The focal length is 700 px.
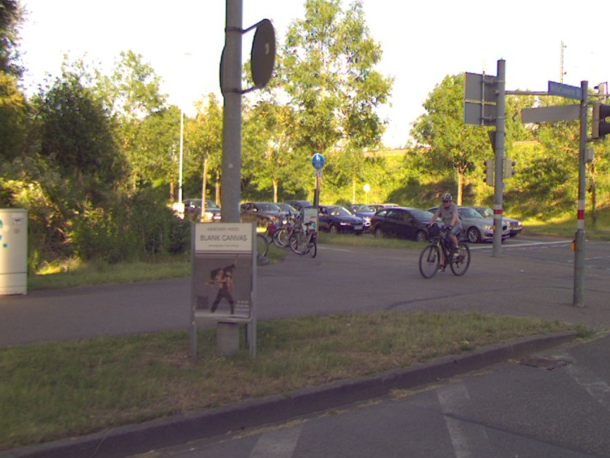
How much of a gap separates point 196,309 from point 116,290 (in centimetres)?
386

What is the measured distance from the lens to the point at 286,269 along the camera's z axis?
13681mm

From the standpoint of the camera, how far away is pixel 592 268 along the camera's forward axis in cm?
1838

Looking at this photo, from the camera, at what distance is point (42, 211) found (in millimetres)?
13836

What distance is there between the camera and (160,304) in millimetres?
9150

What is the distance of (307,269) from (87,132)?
53.2ft

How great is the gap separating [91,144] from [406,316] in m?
21.5

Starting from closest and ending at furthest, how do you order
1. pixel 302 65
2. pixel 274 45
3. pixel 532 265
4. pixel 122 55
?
pixel 274 45, pixel 532 265, pixel 302 65, pixel 122 55

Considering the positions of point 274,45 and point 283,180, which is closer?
point 274,45

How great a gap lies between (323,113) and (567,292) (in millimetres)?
14944

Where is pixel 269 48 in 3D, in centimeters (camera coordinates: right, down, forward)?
(-32, -153, 608)

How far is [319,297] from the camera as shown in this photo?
33.3 feet

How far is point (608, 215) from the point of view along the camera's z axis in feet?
152

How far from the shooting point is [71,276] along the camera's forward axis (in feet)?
36.6

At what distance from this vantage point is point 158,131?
46.0m

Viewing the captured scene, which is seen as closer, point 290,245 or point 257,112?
point 290,245

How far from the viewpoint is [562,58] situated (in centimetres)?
5987

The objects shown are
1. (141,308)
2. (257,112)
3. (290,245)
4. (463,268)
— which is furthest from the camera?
(257,112)

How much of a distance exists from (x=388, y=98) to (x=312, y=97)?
4.51m

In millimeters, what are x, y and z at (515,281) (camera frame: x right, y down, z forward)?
(4095, 981, 13627)

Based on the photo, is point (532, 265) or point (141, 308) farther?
point (532, 265)

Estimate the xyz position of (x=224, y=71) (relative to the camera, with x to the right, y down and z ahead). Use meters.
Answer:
(-0.73, -1.38, 6.30)

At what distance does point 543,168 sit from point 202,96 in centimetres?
3182
